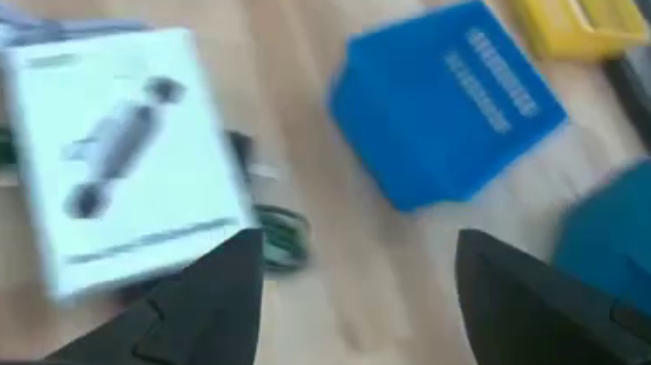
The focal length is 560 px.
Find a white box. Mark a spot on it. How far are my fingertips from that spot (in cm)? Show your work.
Where the fingertips would meet: at (361, 248), depth ~ 10.9 cm
White box: at (128, 164), depth ~ 24.2 cm
Forward = object depth - fingertip depth = 24.2 - 10.9 = 13.3 cm
Right of the fingertips ~ -8.8 cm
Down from the fingertips ~ -1.4 cm
Total distance = sqrt(forward**2 + right**2 + down**2) = sqrt(13.3**2 + (-8.8)**2 + (-1.4)**2) = 16.0 cm
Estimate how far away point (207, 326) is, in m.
0.07
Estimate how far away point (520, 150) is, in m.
0.36
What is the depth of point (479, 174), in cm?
35.6
